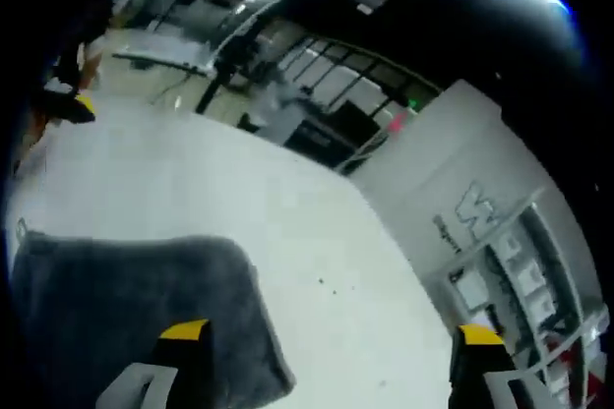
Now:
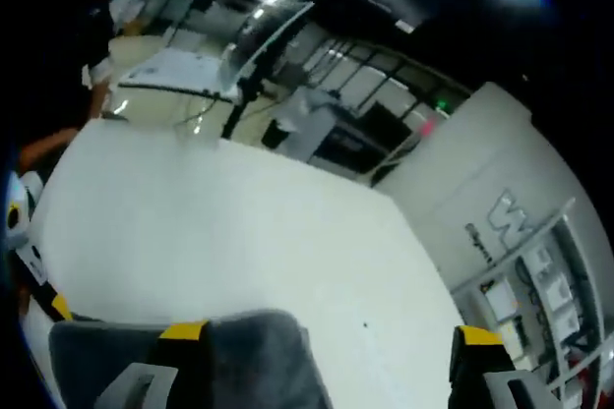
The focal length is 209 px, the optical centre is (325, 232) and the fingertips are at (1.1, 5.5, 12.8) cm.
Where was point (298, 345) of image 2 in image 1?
[243, 275]
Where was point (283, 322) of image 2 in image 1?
[230, 250]
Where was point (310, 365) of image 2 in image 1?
[256, 301]
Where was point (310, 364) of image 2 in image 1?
[256, 300]
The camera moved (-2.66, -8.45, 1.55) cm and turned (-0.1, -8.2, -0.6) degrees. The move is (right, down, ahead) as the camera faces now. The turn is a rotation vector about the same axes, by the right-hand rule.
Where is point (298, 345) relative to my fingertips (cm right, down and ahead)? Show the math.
Match in image 1: (243, 275)
Lens distortion: too large to triangulate
Estimated depth ≈ 21.4 cm
Right of the camera ≈ -3.1 cm
Down from the camera ≈ 13.0 cm
Offset = (right, down, depth) - fingertips = (-3.1, 13.0, 21.4) - (1.1, 5.5, 12.8) = (-4.2, 7.5, 8.6) cm
Between the fingers? no
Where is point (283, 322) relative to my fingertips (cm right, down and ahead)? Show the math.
Match in image 1: (230, 250)
Lens distortion: too large to triangulate
Estimated depth ≈ 22.1 cm
Right of the camera ≈ -4.8 cm
Down from the camera ≈ 10.4 cm
Offset = (right, down, depth) - fingertips = (-4.8, 10.4, 22.1) - (1.1, 5.5, 12.8) = (-5.9, 4.9, 9.3) cm
Between the fingers? no
